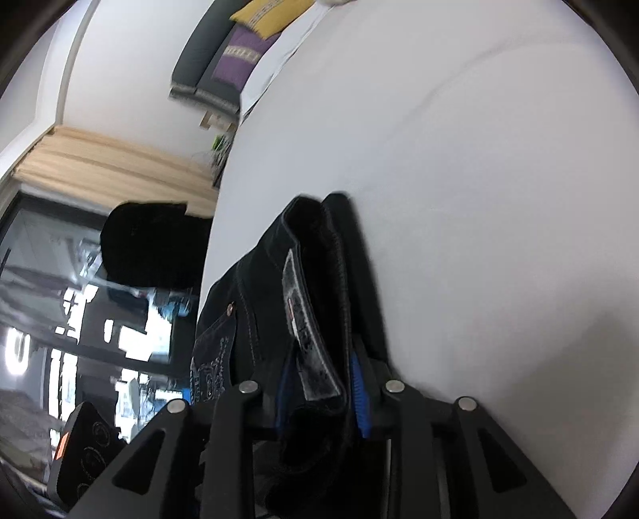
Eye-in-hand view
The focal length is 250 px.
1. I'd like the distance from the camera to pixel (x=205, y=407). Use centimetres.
About 8.3 centimetres
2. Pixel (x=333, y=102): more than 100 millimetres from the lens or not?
Yes
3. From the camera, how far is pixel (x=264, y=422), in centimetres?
About 7.9 centimetres
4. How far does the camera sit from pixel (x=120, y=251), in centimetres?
About 111.9 centimetres
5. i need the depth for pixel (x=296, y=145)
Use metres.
About 0.315 metres
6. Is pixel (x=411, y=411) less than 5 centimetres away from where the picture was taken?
No
